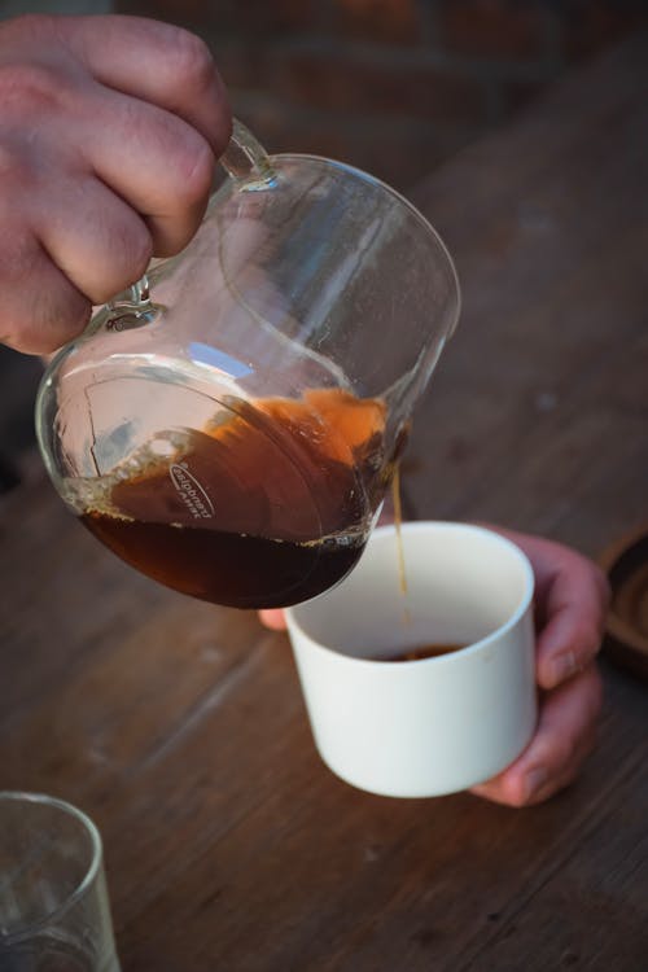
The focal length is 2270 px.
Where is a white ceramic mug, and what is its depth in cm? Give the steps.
Location: (421, 694)
Edges: (377, 792), (468, 525)
Apparent span = √((468 − 377)² + (792 − 525)²) = 282 px
Real span ≈ 8.8 cm
Distance = focal length × real span / apparent span = 2270 × 8.8 / 282 = 70.8 cm
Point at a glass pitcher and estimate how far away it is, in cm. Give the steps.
Location: (254, 384)
Edges: (141, 570), (379, 182)
Apparent span = √((379 − 141)² + (570 − 182)²) = 455 px
Real span ≈ 13.2 cm
Distance = focal length × real span / apparent span = 2270 × 13.2 / 455 = 65.9 cm
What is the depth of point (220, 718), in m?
0.792
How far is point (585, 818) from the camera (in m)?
0.718
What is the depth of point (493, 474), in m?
0.900
